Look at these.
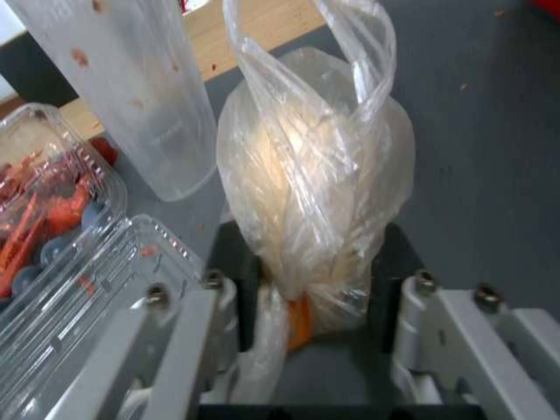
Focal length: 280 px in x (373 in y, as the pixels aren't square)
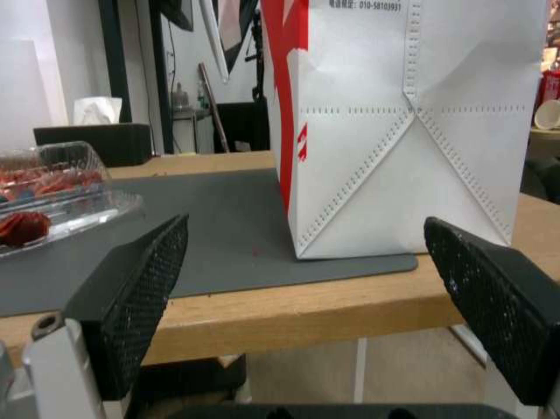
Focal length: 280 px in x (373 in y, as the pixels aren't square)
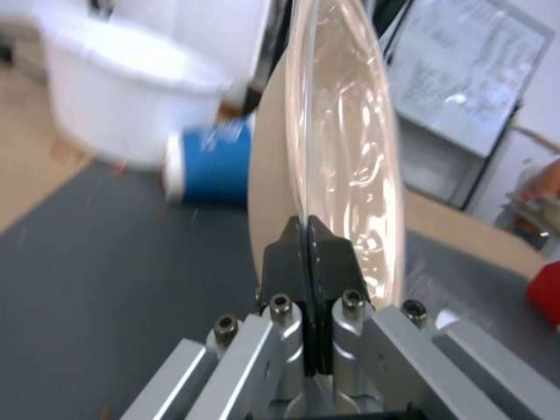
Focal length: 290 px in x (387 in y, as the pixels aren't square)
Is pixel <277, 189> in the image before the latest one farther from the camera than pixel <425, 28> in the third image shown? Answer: No
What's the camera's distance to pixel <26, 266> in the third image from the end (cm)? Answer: 19.5
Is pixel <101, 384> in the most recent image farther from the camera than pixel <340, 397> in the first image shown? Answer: Yes
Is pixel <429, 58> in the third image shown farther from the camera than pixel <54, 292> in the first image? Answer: Yes
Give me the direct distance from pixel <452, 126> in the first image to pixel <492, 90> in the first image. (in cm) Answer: 3.0
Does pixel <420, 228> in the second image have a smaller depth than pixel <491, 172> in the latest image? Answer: Yes
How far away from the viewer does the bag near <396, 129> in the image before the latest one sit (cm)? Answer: 23.0
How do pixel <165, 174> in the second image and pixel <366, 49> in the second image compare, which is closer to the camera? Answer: pixel <366, 49> in the second image
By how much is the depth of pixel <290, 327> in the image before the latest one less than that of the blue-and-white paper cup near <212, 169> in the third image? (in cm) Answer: 12.7
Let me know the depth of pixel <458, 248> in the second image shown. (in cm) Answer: 9.8
